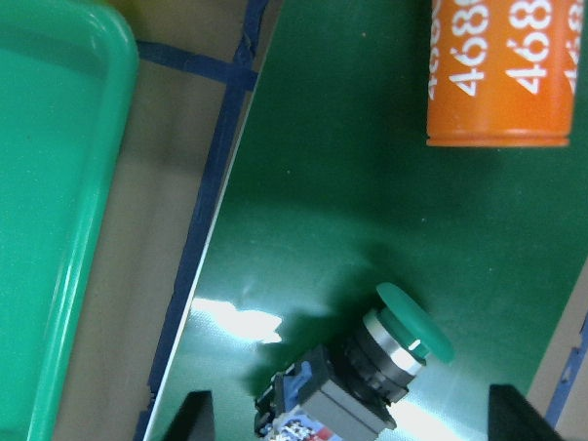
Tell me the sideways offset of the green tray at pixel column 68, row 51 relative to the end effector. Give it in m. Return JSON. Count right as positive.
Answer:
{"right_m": -0.131}
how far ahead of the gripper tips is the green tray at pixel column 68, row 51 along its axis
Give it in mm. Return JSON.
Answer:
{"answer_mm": 74}
